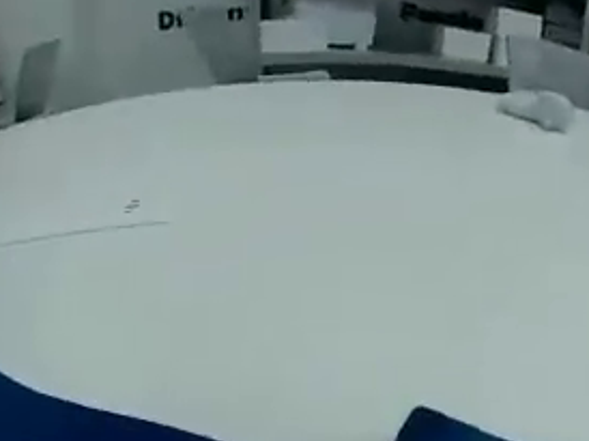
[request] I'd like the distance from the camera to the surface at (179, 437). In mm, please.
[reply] 157
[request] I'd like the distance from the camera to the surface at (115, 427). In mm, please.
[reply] 162
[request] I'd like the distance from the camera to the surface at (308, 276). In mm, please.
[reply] 255
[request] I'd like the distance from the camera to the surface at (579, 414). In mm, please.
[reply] 156
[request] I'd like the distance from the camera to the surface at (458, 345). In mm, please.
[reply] 199
